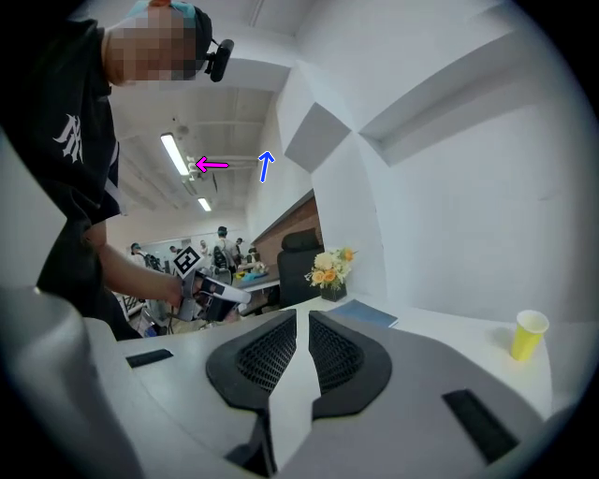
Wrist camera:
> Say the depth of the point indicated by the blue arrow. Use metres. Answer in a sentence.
It's 1.87 m away.
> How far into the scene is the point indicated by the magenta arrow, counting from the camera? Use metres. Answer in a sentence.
That's 1.98 m.
